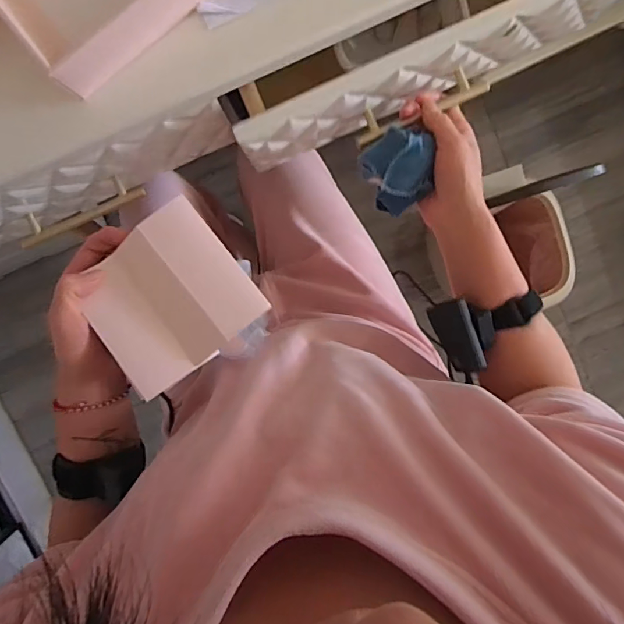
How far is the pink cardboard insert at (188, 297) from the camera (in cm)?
36.5
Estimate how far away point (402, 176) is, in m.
0.41
